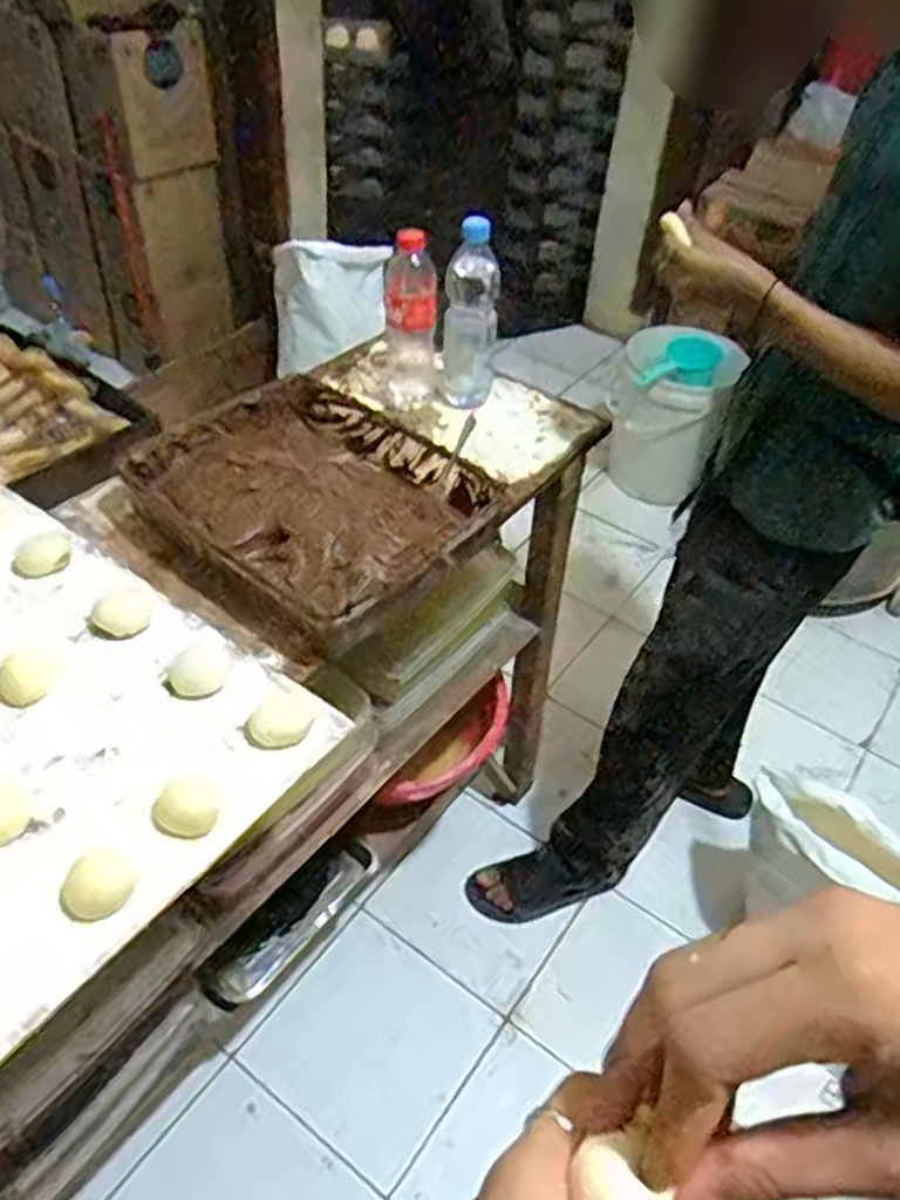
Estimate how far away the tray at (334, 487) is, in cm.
97.5
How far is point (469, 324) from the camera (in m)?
1.065
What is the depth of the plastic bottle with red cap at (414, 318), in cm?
112.8
